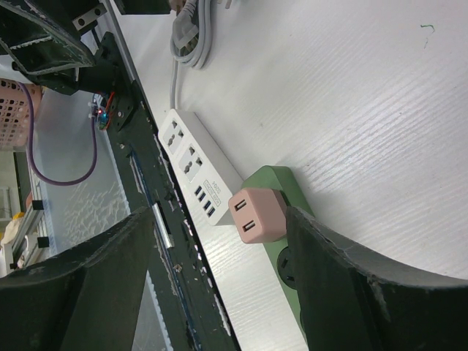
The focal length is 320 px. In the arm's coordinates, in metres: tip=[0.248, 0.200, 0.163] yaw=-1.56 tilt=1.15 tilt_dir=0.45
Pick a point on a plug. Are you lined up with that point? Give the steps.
Plug: at (258, 206)
Going straight down, the gripper lands at: (349, 207)
Error right in the image ≈ -0.042 m
Error up in the image ≈ 0.001 m
Image right, in the arm's axes = (cos(yaw), sin(yaw)) = (cos(-1.56), sin(-1.56)) = (0.011, -1.000)
Image up, in the arm's axes = (-sin(yaw), cos(yaw)) = (1.000, 0.011)
Move = error right × image right + error up × image up = -0.042 × (0.011, -1.000) + 0.001 × (1.000, 0.011) = (0.001, 0.042) m
Goal = tip + move = (0.248, 0.200) + (0.001, 0.042) = (0.249, 0.242) m
Distance to move = √(0.001² + 0.042²) = 0.042 m
Lined up (within 0.02 m)? 0.042 ≥ 0.02, so no
